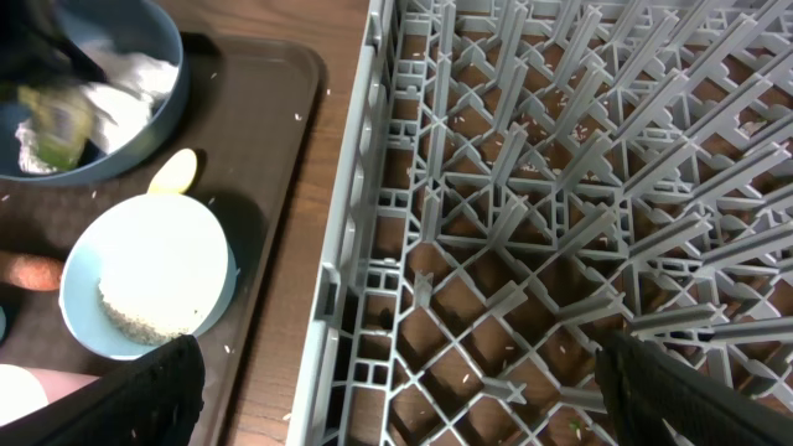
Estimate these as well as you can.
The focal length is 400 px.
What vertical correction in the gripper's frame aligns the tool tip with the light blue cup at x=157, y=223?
down by 6.0 centimetres
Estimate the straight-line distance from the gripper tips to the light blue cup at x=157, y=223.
28.5 centimetres
